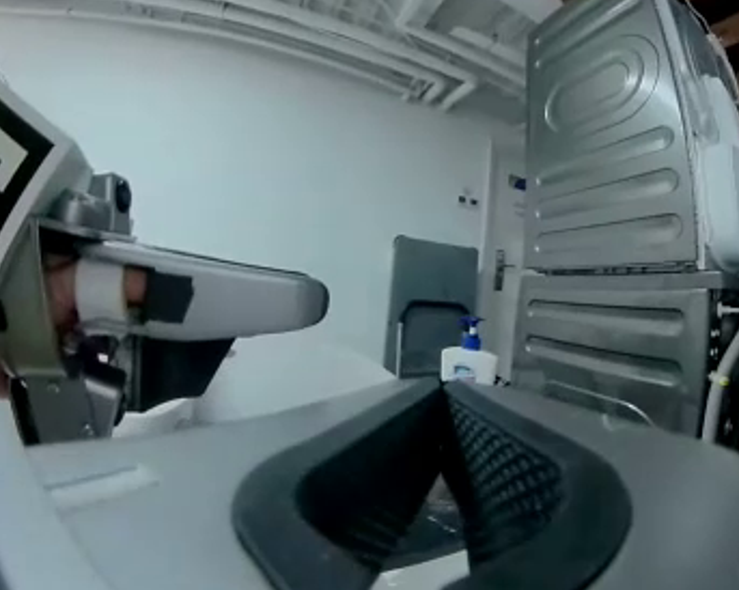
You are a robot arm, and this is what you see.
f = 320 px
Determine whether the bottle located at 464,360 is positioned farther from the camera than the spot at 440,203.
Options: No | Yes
No
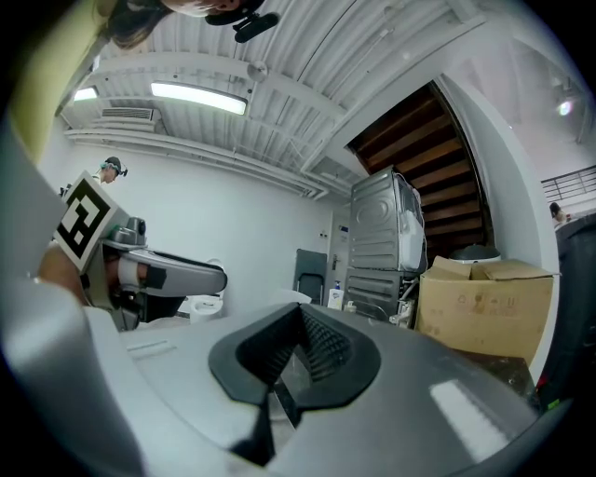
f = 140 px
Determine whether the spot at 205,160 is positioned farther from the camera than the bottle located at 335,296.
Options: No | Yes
Yes
